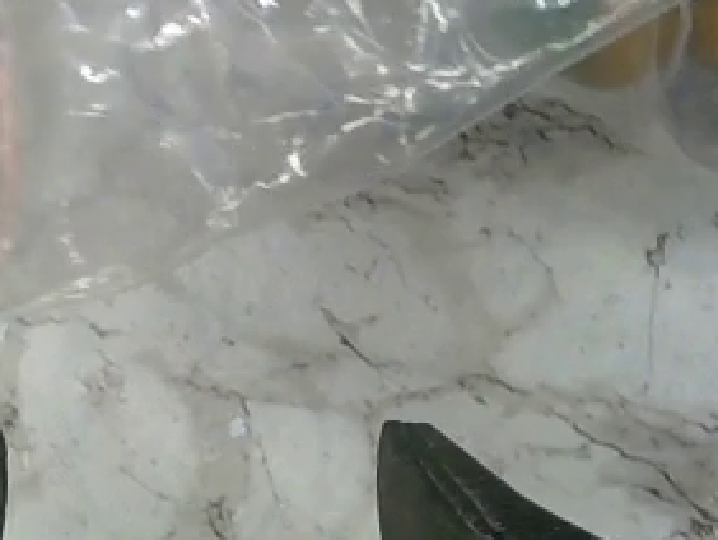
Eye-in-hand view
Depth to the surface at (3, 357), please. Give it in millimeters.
approximately 344 mm
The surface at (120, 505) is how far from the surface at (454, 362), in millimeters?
approximately 120 mm
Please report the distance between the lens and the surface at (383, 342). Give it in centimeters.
approximately 29.8 cm
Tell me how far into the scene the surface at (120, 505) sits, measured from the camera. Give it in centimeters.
approximately 31.9 cm
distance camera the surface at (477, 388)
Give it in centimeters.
approximately 28.6 cm
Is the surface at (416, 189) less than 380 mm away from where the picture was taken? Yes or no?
yes
